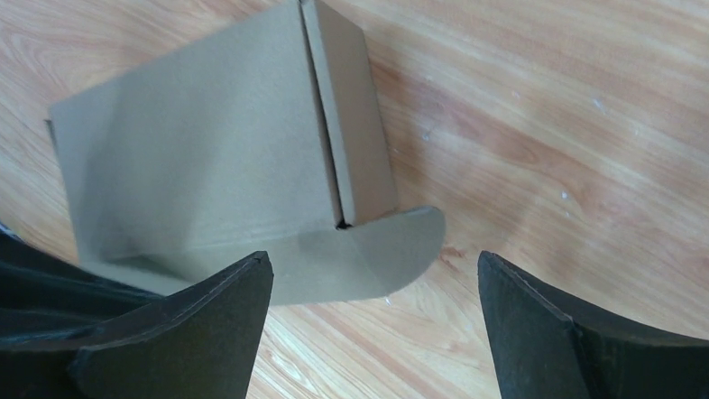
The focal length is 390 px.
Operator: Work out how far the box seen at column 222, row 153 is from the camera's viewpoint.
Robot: It's roughly 16.8 cm from the lens.
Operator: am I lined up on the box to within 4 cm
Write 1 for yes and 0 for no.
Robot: 0
